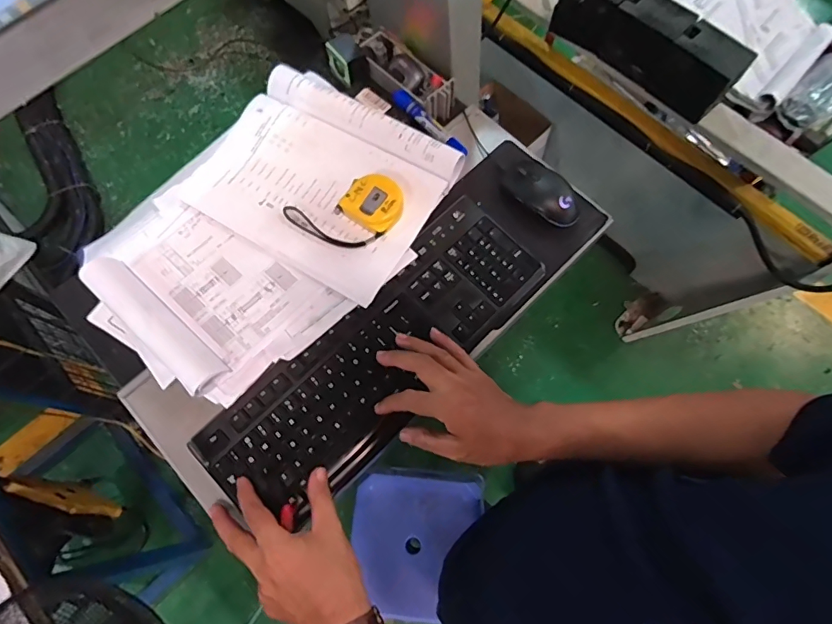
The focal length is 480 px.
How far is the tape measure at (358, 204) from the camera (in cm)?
59.0
